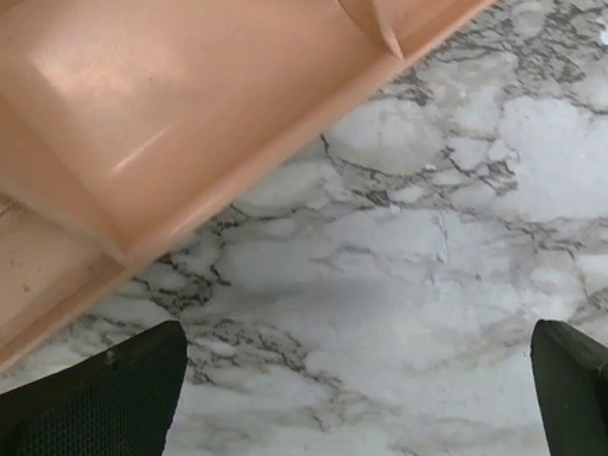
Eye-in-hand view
pixel 91,386 or pixel 73,299 nearer to camera -> pixel 91,386
If you measured straight from pixel 333,128 to pixel 283,13 with a ruler, what would you get? -> 0.038 m
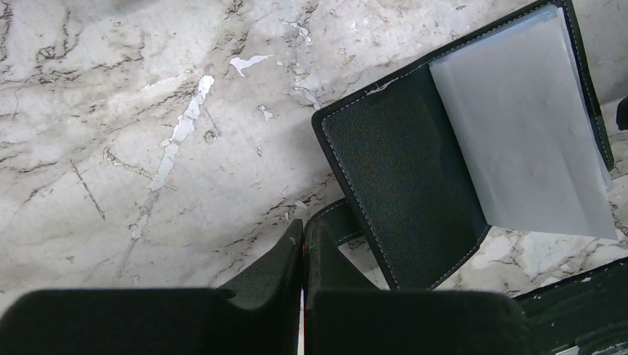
pixel 588,44 or pixel 11,92 nearer to camera -> pixel 11,92
If you measured straight from pixel 588,44 to pixel 480,249 with a ruler, what would you get? -> 0.130 m
